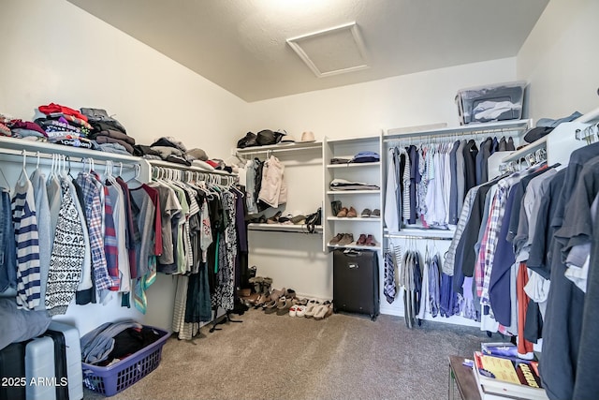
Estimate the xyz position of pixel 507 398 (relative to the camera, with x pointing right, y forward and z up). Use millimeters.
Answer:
(772, 1016, -736)

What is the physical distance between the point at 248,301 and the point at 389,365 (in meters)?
1.76

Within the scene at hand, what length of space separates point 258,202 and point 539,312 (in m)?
2.74

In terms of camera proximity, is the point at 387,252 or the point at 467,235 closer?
the point at 467,235

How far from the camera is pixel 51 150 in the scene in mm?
1625

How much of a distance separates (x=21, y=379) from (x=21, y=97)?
5.32ft

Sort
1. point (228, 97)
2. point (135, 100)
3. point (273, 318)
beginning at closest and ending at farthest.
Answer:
1. point (135, 100)
2. point (273, 318)
3. point (228, 97)

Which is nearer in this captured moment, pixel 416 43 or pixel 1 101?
pixel 1 101

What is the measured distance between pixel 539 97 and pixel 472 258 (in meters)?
1.55

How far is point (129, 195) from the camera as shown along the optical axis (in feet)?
6.32

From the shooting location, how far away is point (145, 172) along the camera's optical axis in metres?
2.10

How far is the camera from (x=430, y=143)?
289 centimetres

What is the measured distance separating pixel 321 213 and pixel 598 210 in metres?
2.51

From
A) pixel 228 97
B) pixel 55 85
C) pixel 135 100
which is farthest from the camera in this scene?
pixel 228 97

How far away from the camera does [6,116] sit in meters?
1.54

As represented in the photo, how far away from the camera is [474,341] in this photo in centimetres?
249

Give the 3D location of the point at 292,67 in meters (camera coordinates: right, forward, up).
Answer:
(-0.07, 2.85, 1.37)

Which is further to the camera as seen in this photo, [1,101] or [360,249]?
[360,249]

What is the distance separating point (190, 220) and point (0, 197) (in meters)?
1.10

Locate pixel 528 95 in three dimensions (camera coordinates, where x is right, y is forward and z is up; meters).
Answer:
(1.99, 2.39, 0.91)

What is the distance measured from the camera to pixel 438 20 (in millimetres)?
2111

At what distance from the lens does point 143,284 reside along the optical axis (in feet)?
6.57

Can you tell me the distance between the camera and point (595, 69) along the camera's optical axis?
1413 millimetres
